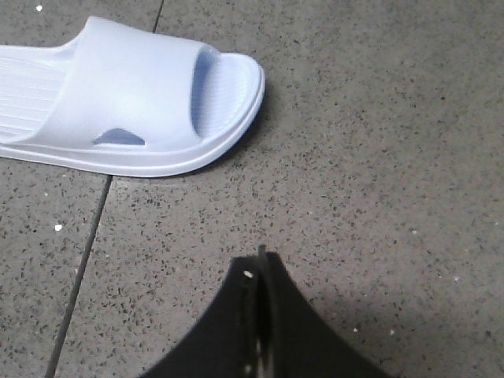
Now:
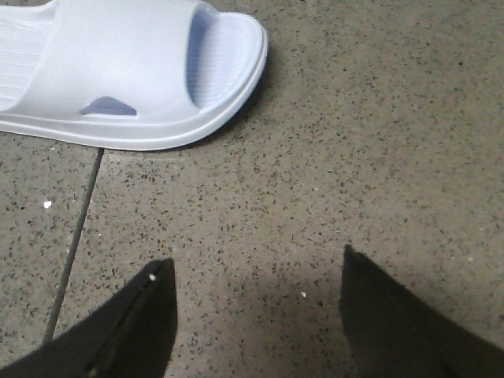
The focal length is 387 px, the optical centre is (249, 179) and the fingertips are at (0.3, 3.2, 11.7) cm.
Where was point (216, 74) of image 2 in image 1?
[218, 108]
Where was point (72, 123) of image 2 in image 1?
[85, 152]
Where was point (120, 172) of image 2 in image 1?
[128, 197]
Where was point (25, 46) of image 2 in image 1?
[44, 82]
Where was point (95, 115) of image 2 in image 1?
[106, 144]
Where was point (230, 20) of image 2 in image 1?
[230, 60]
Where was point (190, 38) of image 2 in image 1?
[195, 75]
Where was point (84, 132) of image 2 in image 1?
[95, 160]
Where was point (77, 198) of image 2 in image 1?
[86, 222]
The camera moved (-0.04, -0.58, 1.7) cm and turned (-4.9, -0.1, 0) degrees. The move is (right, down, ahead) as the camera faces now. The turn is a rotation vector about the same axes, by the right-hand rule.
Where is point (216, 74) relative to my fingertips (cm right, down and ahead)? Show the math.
Same point in image 1: (218, 108)
Lens distortion: small
With the camera's turn undone = (218, 108) rotated by (4.9, 0.1, 0) degrees = (218, 73)
Parallax in x = 218 − 216 = 2 px, too small to triangulate
Depth by eye ≈ 24.4 cm
Right of the camera = (x − centre x) × depth / focal length = (216 − 249) × 24.4 / 387 = -2.1 cm
Down from the camera = (y − centre y) × depth / focal length = (74 − 179) × 24.4 / 387 = -6.6 cm
From the fingertips = (right, down, depth) − fingertips = (-2.1, -6.6, 24.4) − (0.3, 3.2, 11.7) = (-2.4, -9.8, 12.7) cm
Between the fingers? no
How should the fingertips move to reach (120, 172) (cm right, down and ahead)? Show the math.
Same point in image 1: (128, 197)
Lens distortion: small
With the camera's turn undone = (128, 197) rotated by (4.9, 0.1, 0) degrees = (129, 164)
Parallax in x = 129 − 120 = 9 px, too small to triangulate
Depth by eye ≈ 24.1 cm
Right of the camera = (x − centre x) × depth / focal length = (120 − 249) × 24.1 / 387 = -8.0 cm
Down from the camera = (y − centre y) × depth / focal length = (172 − 179) × 24.1 / 387 = -0.4 cm
From the fingertips = (right, down, depth) − fingertips = (-8.0, -0.4, 24.1) − (0.3, 3.2, 11.7) = (-8.3, -3.6, 12.4) cm
Between the fingers? no
